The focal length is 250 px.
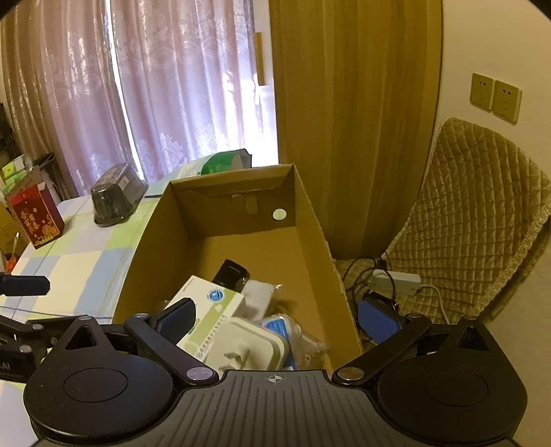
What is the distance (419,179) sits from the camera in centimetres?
77.3

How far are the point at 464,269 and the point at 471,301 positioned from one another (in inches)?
3.23

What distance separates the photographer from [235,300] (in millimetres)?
263

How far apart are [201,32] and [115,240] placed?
120.8 centimetres

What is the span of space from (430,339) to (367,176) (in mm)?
752

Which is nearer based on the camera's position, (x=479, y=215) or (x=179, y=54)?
(x=479, y=215)

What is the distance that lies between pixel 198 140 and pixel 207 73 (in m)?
0.41

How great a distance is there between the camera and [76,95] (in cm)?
104.3

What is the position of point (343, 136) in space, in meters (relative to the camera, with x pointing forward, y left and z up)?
(0.660, -0.192, 0.283)

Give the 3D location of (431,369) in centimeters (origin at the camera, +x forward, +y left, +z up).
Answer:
(5.3, -4.2, -3.5)

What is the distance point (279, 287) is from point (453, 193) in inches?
20.54

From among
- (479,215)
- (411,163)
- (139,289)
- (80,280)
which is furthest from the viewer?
(411,163)

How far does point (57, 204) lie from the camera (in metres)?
1.45

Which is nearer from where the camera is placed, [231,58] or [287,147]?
[287,147]

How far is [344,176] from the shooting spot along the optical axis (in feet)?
2.45

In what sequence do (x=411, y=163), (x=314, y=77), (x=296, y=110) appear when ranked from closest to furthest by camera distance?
(x=314, y=77), (x=296, y=110), (x=411, y=163)

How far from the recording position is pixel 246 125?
4.490 ft

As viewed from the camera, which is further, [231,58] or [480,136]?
[231,58]

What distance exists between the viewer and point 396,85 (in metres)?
0.56

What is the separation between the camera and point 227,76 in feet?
3.90

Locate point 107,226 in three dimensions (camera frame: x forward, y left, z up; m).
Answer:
(0.533, 0.405, 0.029)

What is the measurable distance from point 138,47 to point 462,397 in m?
1.66

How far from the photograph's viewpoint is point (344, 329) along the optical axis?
0.679ft
